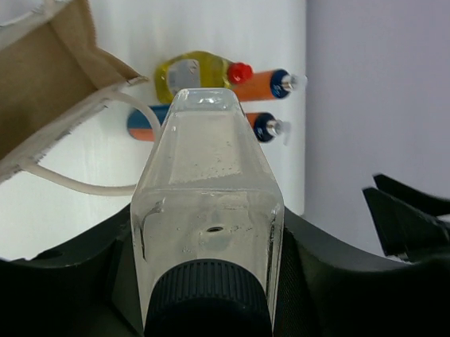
Can you tell whether the red cap is broader than 10mm? Answer yes or no.
Yes.
Find the depth of the canvas bag. Give it in mm.
About 433mm.
How far does the cream loop handle seen at (67,183) lie from the point of view of this shot, in mm?
About 465mm.
